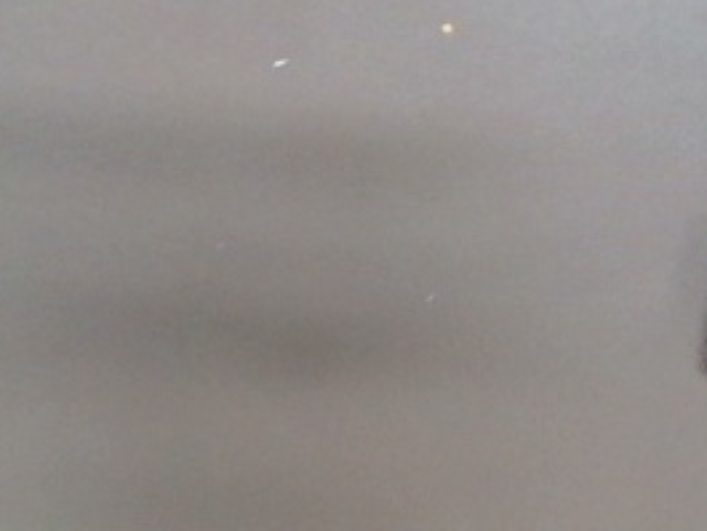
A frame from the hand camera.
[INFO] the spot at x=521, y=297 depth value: 51.4 cm
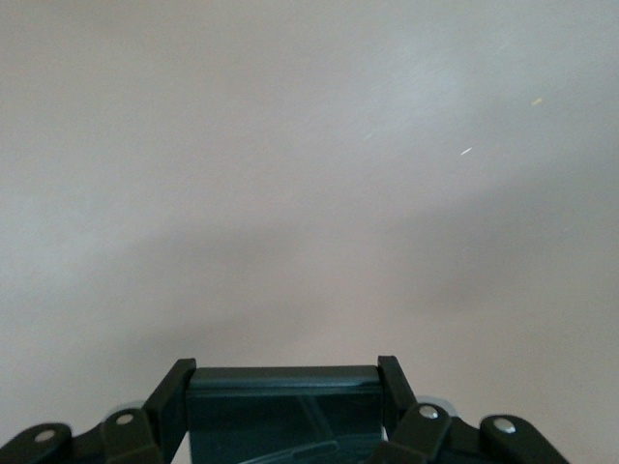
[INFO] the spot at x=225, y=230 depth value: 36.6 cm
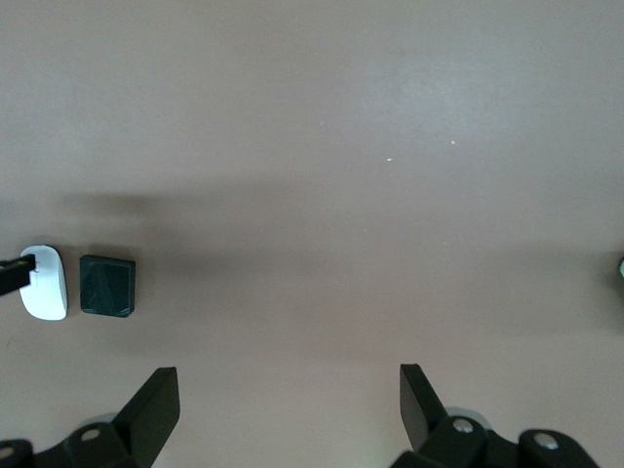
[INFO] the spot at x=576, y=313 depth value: 53.2 cm
